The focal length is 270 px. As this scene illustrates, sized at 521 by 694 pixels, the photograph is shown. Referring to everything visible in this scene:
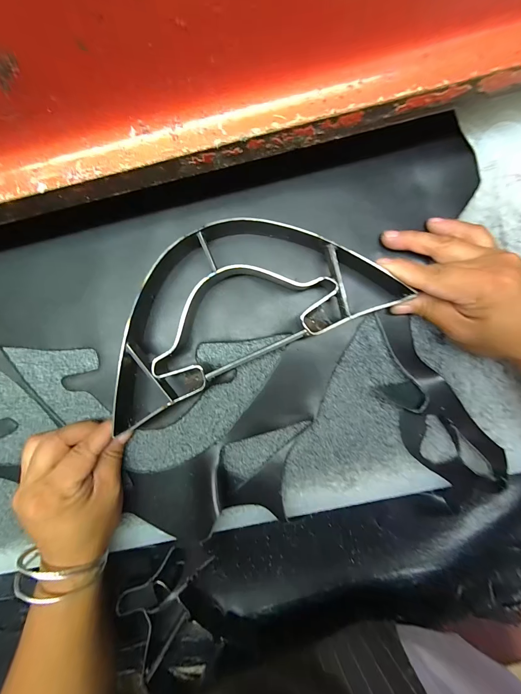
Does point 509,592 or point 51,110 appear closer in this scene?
point 51,110

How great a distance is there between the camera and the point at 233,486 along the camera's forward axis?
0.854ft

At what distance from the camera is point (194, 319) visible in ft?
0.838

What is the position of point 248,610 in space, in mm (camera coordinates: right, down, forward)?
(-13, 282, 293)

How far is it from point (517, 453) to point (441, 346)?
0.405ft

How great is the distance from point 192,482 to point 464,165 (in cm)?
37.6

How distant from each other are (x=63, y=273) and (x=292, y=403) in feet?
0.798

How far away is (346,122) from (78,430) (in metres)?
0.311

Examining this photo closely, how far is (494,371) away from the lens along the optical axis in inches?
10.08

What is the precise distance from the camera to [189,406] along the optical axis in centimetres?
26.2

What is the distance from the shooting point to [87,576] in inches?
8.71

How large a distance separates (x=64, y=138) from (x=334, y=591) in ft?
1.515

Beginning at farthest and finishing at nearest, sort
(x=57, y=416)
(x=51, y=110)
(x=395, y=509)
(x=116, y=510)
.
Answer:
(x=395, y=509) > (x=57, y=416) > (x=116, y=510) > (x=51, y=110)

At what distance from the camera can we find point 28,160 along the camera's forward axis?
0.180 metres

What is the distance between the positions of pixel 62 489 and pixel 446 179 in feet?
1.339

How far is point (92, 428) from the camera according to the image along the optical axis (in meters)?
0.238

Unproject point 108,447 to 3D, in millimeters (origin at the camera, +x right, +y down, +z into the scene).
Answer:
(-134, 89, 241)

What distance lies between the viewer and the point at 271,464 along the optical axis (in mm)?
261

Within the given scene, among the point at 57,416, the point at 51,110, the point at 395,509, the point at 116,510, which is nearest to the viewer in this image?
the point at 51,110

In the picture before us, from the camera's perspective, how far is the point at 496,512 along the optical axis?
29.1 centimetres

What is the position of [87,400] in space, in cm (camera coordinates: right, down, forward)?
(-16.5, 5.1, 26.1)

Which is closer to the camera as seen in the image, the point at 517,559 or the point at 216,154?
the point at 216,154

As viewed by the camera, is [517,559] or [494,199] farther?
[517,559]
